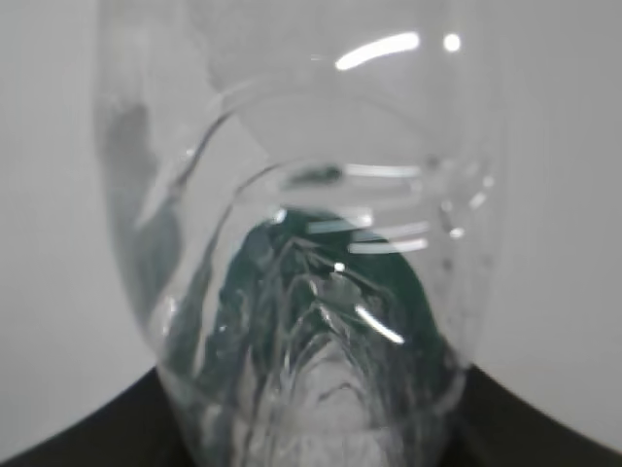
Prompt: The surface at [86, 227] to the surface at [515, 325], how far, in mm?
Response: ~306 millimeters

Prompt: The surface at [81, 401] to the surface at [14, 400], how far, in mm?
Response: ~42 millimeters

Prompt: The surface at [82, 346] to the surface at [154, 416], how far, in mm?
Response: ~243 millimeters

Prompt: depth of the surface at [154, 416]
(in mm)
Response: Roughly 70 millimeters.

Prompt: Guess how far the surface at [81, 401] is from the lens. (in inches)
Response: The depth is 10.6 inches.

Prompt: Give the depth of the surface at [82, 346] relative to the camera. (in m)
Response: 0.280 meters from the camera.

